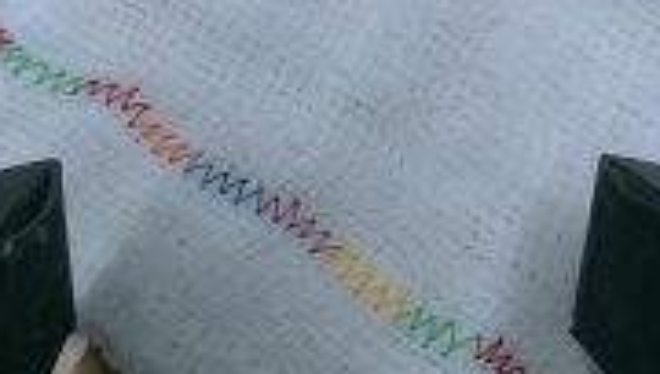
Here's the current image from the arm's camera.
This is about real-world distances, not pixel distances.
- need distance the spot at (317,254) to the spot at (251,12)
- Close to 37 millimeters.
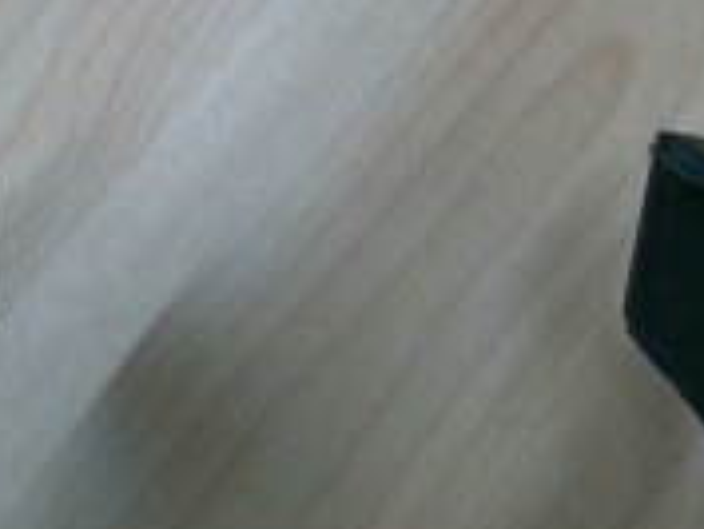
- need distance the spot at (483,200) to the spot at (125,256)
- Close to 50 millimeters.
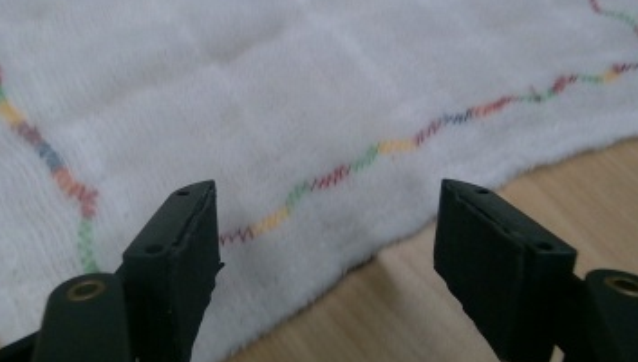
- need distance the spot at (378,297) to the spot at (485,201)
- Close to 50 millimeters.
